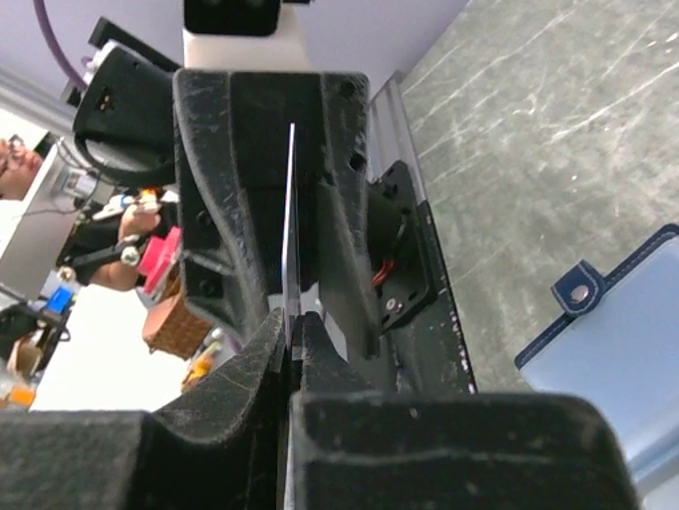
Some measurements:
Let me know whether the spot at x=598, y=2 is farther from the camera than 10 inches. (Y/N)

Y

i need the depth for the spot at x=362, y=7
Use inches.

24.9 inches

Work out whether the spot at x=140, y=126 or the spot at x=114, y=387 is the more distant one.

the spot at x=114, y=387

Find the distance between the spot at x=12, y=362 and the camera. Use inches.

104.5 inches

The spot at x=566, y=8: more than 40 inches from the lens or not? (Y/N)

N

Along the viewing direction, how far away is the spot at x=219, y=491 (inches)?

2.0 inches

